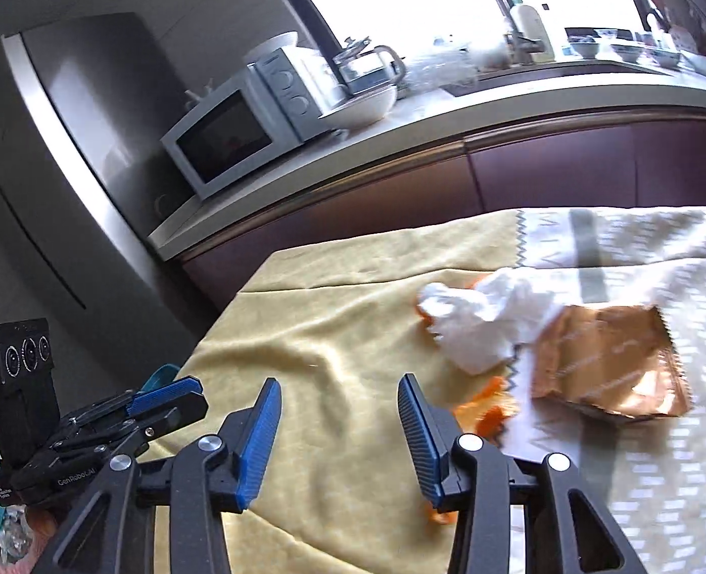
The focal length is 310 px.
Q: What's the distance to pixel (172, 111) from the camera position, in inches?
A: Pixel (172, 111) sits about 32.2 in away.
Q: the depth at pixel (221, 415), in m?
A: Close to 0.253 m.
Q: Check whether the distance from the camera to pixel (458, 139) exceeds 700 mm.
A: no
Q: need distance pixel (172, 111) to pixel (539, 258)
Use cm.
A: Roughly 113.9 cm in a straight line.
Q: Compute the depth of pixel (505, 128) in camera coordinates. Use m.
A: Estimated at 0.405 m.
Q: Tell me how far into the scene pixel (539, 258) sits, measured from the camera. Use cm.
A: Roughly 22.5 cm from the viewpoint.
